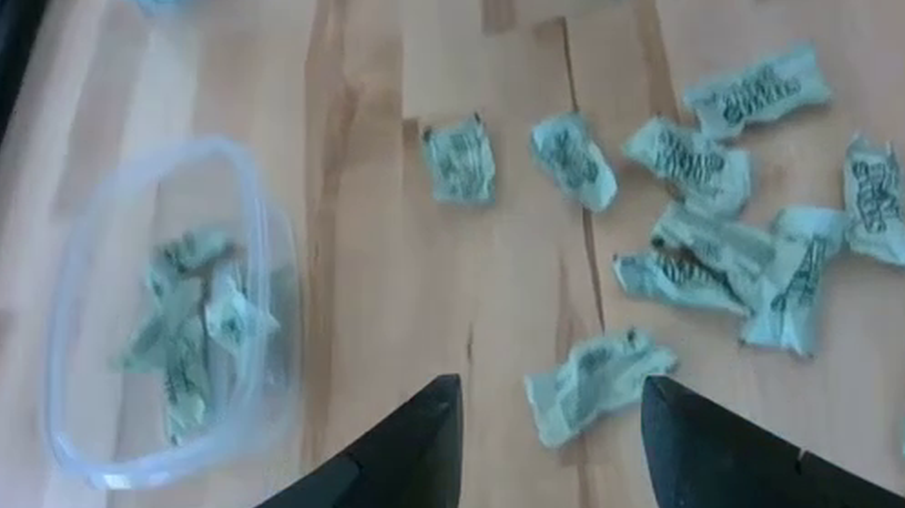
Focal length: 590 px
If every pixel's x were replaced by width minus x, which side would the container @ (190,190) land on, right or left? right
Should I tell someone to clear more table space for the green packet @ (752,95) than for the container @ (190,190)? no
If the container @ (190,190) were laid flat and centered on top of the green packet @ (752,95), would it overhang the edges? yes
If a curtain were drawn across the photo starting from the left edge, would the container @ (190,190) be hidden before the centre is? yes
